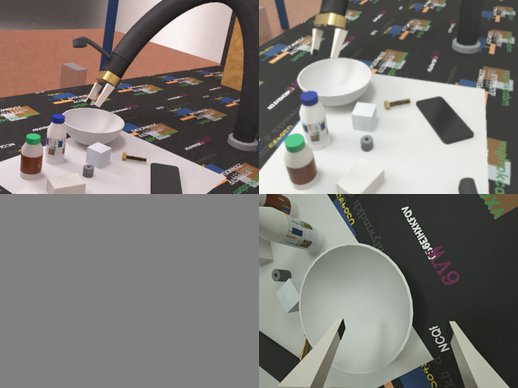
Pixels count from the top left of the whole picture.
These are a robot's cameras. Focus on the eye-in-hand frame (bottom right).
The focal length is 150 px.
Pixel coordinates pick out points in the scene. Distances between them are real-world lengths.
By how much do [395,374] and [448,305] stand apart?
0.140 meters

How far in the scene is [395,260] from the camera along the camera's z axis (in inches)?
9.43

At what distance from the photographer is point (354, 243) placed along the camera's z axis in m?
0.194

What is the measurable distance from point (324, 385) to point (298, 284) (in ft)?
0.661

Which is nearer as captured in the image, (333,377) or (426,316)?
(426,316)

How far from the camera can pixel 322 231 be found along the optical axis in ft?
0.940

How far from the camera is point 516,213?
0.599 ft

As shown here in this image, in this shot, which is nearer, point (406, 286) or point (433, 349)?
point (406, 286)

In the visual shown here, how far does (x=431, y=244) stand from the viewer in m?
0.220

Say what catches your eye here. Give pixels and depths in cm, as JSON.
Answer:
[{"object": "gear", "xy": [281, 275], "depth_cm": 29.8}, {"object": "phone", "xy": [272, 356], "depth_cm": 33.4}, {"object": "bowl", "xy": [361, 304], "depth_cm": 25.9}, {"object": "bottle", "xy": [283, 228], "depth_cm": 21.5}, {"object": "block", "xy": [290, 294], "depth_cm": 26.1}, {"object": "bolt", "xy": [305, 349], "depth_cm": 29.3}]

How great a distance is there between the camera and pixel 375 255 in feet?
0.669

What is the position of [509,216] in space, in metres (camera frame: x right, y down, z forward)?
(0.153, -0.095, 0.185)

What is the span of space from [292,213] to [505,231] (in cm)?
35.9

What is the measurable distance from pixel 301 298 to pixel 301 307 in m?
0.014

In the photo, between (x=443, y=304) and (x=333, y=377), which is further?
(x=333, y=377)

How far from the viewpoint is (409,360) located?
237mm

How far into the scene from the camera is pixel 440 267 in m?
0.216

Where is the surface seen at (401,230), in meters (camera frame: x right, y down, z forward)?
(0.021, -0.095, 0.234)
